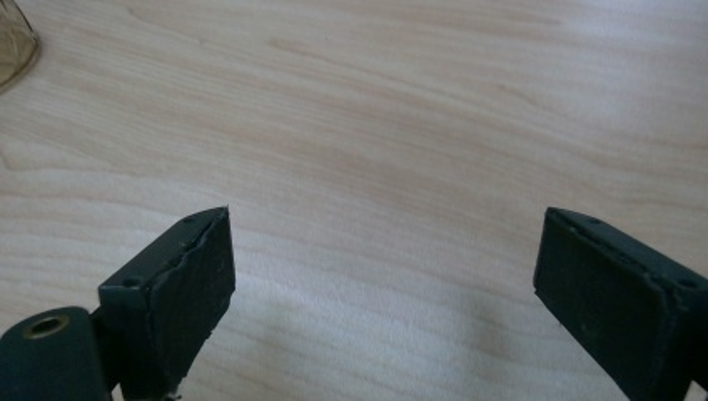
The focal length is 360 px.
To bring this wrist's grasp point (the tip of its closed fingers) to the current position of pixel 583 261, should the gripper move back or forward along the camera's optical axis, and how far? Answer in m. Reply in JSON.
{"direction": "back", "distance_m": 0.037}

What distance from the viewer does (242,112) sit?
164 millimetres

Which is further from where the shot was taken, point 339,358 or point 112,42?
point 112,42

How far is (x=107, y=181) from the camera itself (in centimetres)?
14.7

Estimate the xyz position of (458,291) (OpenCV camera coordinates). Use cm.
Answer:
(3.5, 3.0, 12.0)

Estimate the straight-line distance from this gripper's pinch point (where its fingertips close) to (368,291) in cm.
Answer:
2.6

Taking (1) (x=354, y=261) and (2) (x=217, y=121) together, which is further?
(2) (x=217, y=121)

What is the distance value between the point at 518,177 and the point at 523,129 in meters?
0.026

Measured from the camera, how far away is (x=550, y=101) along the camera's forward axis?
16.3 cm

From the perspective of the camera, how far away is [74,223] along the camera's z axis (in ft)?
0.450

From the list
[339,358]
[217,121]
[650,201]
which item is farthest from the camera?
[217,121]

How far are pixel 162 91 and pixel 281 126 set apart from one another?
6.4 centimetres

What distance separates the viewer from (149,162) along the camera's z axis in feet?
0.496

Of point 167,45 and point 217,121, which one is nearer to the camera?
point 217,121

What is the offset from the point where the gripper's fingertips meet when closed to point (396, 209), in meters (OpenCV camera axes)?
(0.007, -0.003, 0.025)

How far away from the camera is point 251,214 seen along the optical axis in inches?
5.41

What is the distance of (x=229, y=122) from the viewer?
161mm

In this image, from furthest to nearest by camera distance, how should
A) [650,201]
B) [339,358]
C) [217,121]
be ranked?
[217,121], [650,201], [339,358]

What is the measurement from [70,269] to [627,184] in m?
0.209

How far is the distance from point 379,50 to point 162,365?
0.546 ft

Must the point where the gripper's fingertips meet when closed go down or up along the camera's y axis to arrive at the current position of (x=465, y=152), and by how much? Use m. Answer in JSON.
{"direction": "up", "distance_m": 0.026}

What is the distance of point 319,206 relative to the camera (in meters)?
0.139

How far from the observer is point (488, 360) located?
0.110 m

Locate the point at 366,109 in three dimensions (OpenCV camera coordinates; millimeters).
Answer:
(6, -41, 163)

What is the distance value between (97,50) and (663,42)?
0.952 feet

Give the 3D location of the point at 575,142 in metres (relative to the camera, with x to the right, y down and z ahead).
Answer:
(0.093, -0.024, 0.151)

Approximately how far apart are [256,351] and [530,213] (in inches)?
4.22
